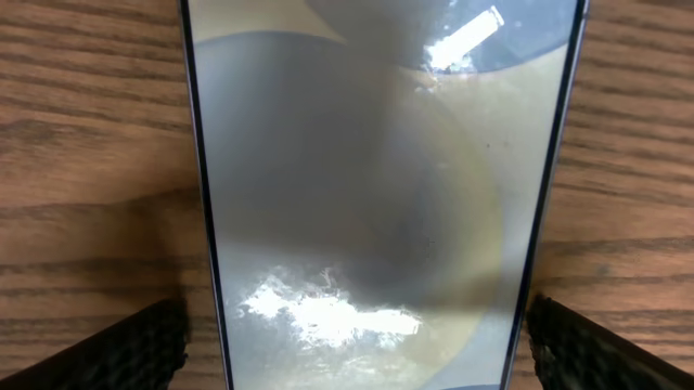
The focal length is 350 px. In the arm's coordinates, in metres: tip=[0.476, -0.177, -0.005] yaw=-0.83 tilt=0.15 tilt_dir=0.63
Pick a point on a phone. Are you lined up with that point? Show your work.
Phone: pixel (380, 104)
Spot straight below the gripper: (344, 320)
Gap right in the image ≈ 0.007 m
Gap up in the image ≈ 0.057 m
Image right, in the arm's axes = (cos(yaw), sin(yaw)) = (cos(-0.83), sin(-0.83)) = (0.675, -0.738)
Image up, in the arm's axes = (-sin(yaw), cos(yaw)) = (0.738, 0.675)
Move = gap right · image right + gap up · image up = 0.007 · (0.675, -0.738) + 0.057 · (0.738, 0.675) = (0.047, 0.033) m
Target = tip + move = (0.476, -0.177) + (0.047, 0.033) = (0.523, -0.144) m
Distance to move = √(0.047² + 0.033²) = 0.057 m
Lined up (within 0.02 m)? 0.057 ≥ 0.02, so no
